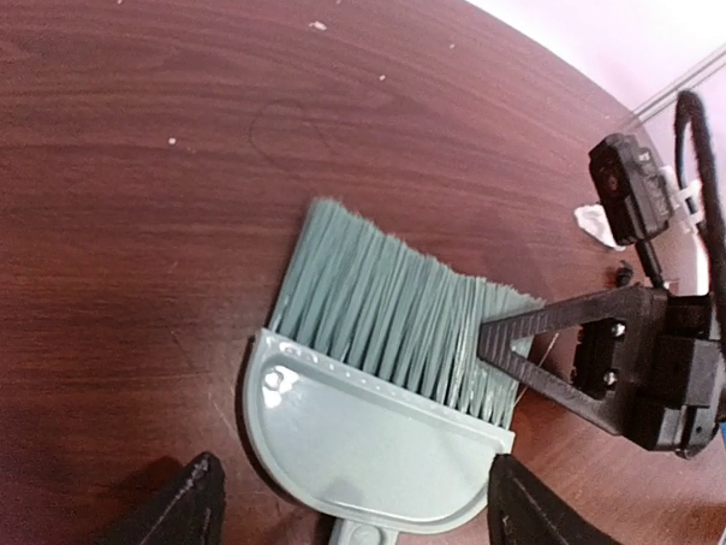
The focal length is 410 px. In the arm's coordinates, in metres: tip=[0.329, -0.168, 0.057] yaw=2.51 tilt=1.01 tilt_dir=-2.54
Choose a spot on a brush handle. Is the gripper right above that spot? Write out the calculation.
Brush handle: at (347, 532)
Spot straight below the gripper: (302, 475)
Gap right in the picture ≈ 0.018 m
Gap up in the picture ≈ -0.021 m
Picture right, in the arm's axes = (cos(yaw), sin(yaw)) = (cos(2.51), sin(2.51)) = (-0.807, 0.590)
Picture up, in the arm's axes = (-sin(yaw), cos(yaw)) = (-0.590, -0.807)
Move = gap right · picture right + gap up · picture up = 0.018 · (-0.807, 0.590) + (-0.021) · (-0.590, -0.807) = (-0.002, 0.028) m
Target = tip + move = (0.329, -0.168) + (-0.002, 0.028) = (0.327, -0.140) m
Length of the move = √((-0.002)² + 0.028²) = 0.028 m
Lined up (within 0.02 m)? 0.028 ≥ 0.02, so no
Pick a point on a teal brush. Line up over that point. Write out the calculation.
Teal brush: at (369, 303)
Spot straight below the gripper: (302, 475)
Gap right in the picture ≈ 0.023 m
Gap up in the picture ≈ 0.067 m
Picture right, in the arm's axes = (cos(yaw), sin(yaw)) = (cos(2.51), sin(2.51)) = (-0.807, 0.590)
Picture up, in the arm's axes = (-sin(yaw), cos(yaw)) = (-0.590, -0.807)
Move = gap right · picture right + gap up · picture up = 0.023 · (-0.807, 0.590) + 0.067 · (-0.590, -0.807) = (-0.058, -0.040) m
Target = tip + move = (0.329, -0.168) + (-0.058, -0.040) = (0.271, -0.208) m
Length of the move = √((-0.058)² + (-0.040)²) = 0.070 m
Lined up before moving (within 0.02 m)? 0.070 ≥ 0.02, so no
